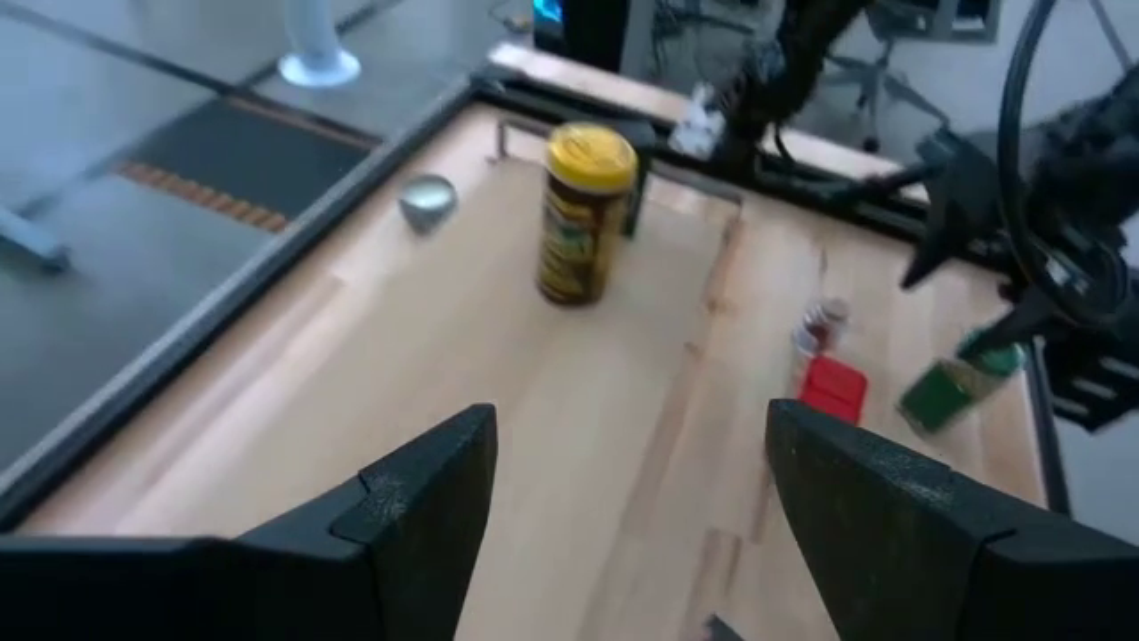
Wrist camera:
Query: How much jaw opening does the yellow-topped jar at x=591, y=157 require? (in cm)
Result: 4.7
Query: Measure the yellow-topped jar at x=591, y=157 for me, longest side. (in cm)
Result: 11.1
Query: What's the z-distance of the yellow-topped jar at x=591, y=157 from the camera? (in cm)
Result: 31.2
